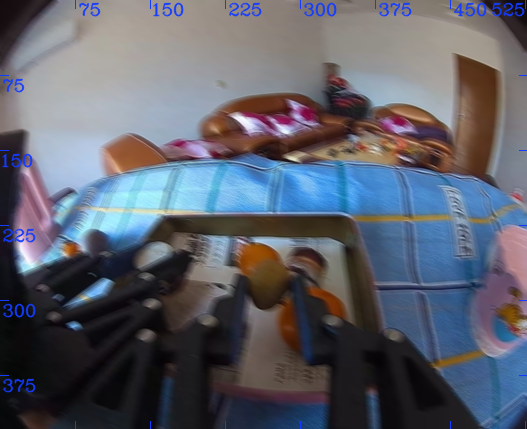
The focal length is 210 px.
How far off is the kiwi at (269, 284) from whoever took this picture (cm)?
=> ~11.0 centimetres
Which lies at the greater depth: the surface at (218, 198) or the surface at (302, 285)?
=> The surface at (218, 198)
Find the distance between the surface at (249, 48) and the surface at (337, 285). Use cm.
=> ~322.7 centimetres
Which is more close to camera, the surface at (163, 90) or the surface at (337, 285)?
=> The surface at (337, 285)
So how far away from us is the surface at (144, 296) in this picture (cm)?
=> ~8.9 centimetres
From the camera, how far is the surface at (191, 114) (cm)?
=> ~219.8 centimetres
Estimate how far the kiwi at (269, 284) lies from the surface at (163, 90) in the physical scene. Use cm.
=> ~251.8 centimetres
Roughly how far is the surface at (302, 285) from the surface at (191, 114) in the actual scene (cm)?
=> ~259.4 centimetres
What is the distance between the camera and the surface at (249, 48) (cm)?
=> ~226.4 centimetres
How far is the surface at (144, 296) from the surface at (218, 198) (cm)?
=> ~17.8 centimetres
